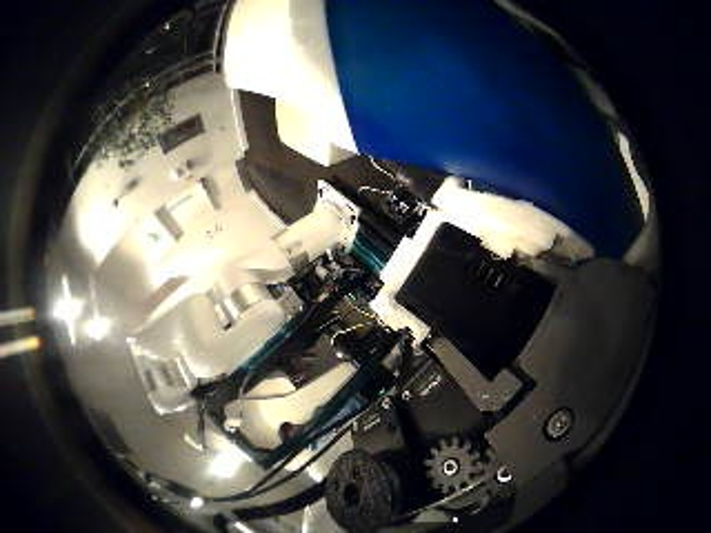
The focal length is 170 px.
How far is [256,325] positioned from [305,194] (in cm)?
205.7

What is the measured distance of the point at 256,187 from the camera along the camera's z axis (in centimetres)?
304.7

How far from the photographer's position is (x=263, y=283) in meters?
0.308

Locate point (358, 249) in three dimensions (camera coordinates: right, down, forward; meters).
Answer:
(0.012, -0.029, 0.440)

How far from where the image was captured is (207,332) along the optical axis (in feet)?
0.640

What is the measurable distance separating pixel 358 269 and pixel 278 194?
262.9cm

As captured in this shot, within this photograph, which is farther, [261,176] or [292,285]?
[261,176]

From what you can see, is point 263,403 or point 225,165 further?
point 263,403

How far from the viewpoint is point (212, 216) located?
9.036 feet

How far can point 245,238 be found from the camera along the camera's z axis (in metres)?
2.813

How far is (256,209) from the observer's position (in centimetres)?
315.0

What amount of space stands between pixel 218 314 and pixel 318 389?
4.626m

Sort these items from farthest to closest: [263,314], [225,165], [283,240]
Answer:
[225,165]
[283,240]
[263,314]

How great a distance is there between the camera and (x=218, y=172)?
223.8 cm

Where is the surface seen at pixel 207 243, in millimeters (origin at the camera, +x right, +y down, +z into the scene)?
(-2833, -340, 2586)

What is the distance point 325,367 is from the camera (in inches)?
150.46

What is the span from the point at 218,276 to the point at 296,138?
102.6 centimetres

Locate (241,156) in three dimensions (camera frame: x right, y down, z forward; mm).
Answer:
(-2085, -1923, 2399)

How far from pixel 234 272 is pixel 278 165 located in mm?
2353

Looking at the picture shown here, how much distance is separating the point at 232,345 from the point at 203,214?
3.794m

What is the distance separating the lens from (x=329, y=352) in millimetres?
3937

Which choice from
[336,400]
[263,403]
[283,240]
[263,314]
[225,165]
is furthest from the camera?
[263,403]
